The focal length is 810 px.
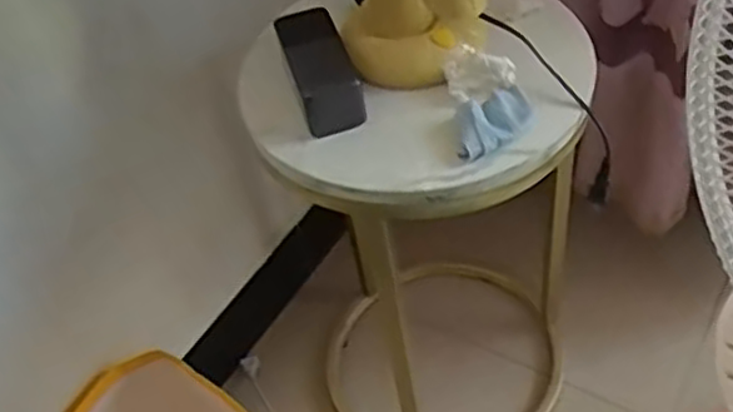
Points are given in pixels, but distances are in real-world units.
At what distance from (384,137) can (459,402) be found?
552 millimetres

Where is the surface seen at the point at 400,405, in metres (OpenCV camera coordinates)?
(0.047, 0.269, 1.086)

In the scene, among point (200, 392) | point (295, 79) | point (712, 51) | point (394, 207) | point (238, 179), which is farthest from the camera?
point (200, 392)

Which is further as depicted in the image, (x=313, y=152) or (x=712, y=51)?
(x=313, y=152)

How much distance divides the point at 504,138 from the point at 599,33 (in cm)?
40.0

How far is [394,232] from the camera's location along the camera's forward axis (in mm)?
1129

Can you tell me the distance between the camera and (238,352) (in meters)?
1.156

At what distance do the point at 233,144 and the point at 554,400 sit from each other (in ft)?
1.806

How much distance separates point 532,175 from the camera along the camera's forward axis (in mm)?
677

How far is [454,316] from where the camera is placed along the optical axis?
1.196m

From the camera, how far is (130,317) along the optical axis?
3.130 ft

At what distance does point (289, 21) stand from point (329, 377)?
0.562 meters

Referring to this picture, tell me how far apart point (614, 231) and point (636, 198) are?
6.4 cm

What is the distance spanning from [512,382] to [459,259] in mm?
191

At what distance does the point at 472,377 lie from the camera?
3.766ft

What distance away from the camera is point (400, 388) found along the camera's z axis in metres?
1.089

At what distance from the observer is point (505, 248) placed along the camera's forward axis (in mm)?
1156

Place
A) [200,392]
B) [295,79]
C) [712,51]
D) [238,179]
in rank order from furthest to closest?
1. [200,392]
2. [238,179]
3. [295,79]
4. [712,51]

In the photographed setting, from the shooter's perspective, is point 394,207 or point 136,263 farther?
point 136,263

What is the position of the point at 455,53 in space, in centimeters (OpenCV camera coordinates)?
(8.2, -14.0, 73.5)

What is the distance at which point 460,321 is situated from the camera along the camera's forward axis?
3.922 ft

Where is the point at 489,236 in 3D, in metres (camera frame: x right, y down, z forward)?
(0.176, 0.043, 1.140)

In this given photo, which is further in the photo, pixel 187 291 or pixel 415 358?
pixel 415 358
